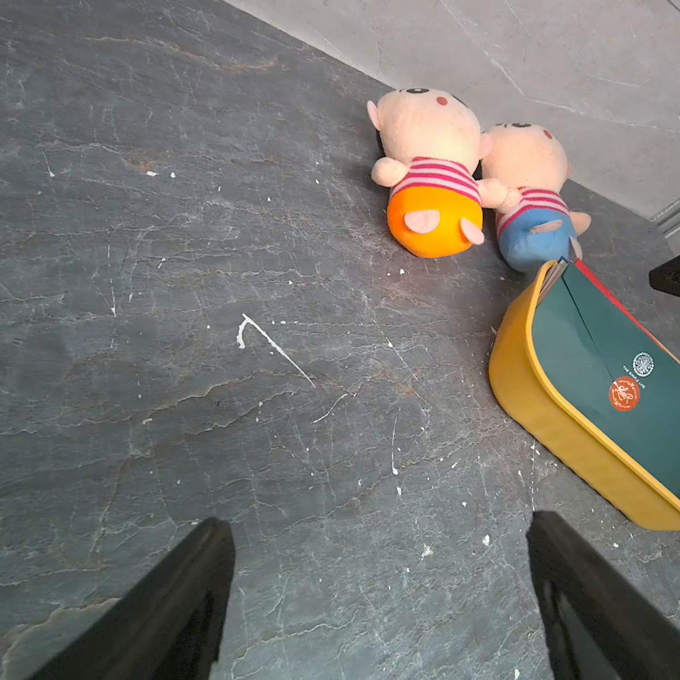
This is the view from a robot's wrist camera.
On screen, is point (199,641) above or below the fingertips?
Below

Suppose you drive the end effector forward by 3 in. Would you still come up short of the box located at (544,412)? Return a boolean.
True

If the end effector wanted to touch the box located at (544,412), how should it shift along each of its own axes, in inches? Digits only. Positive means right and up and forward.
5.2, -4.2, 7.1

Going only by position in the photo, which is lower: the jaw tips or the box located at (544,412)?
The jaw tips

